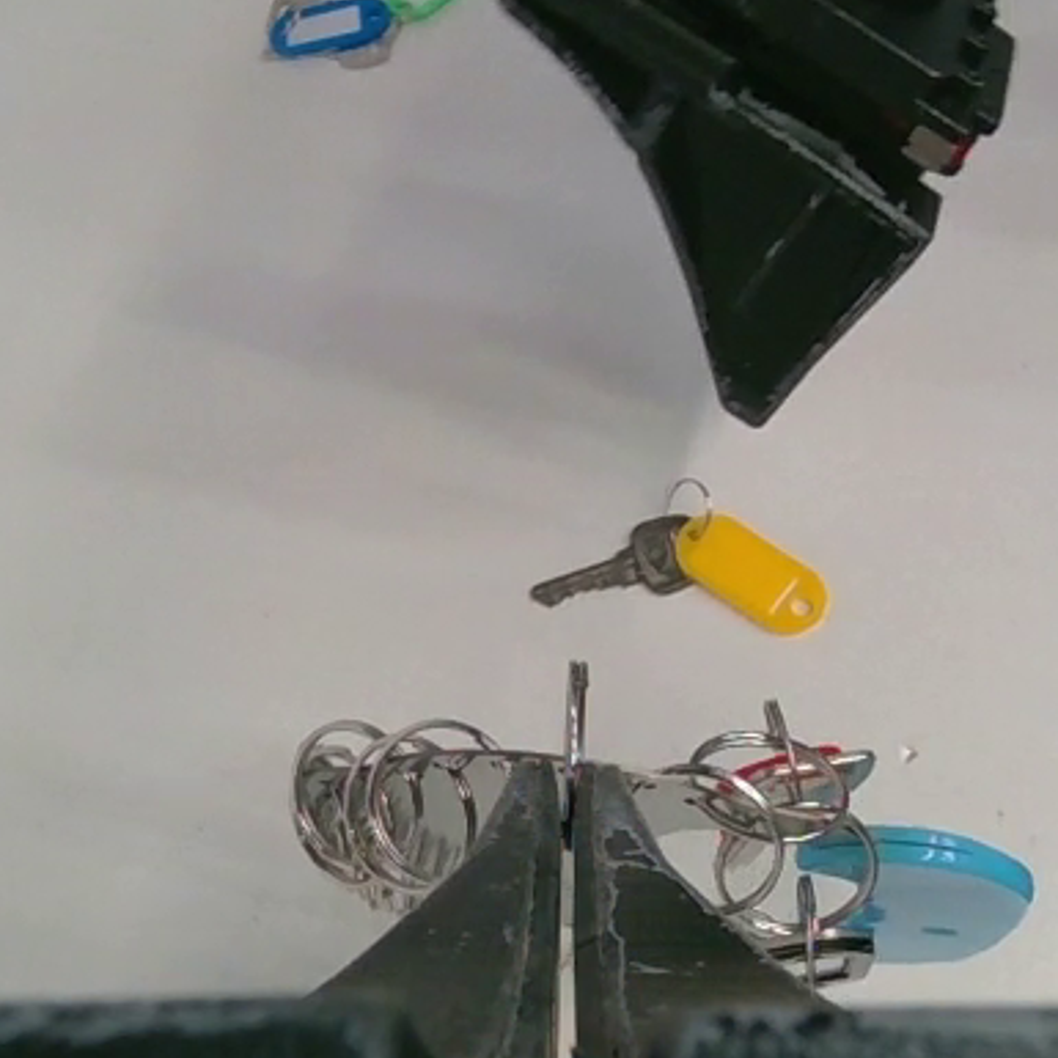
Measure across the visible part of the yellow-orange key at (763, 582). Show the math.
Real size ≈ 4.7 cm
Edge pixels: (682, 531), (819, 618)
Size in pixels = √((819 − 682)² + (618 − 531)²) = 162 px
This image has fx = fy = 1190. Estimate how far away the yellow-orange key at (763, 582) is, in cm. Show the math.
Depth = focal length × real size / size in pixels = 1190 × 4.7 / 162 = 34.5 cm
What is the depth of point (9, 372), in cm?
41.5
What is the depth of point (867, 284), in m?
0.26
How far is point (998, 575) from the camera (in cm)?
34.1
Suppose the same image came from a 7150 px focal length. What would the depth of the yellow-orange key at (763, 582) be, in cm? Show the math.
Depth = focal length × real size / size in pixels = 7150 × 4.7 / 162 = 207.4 cm
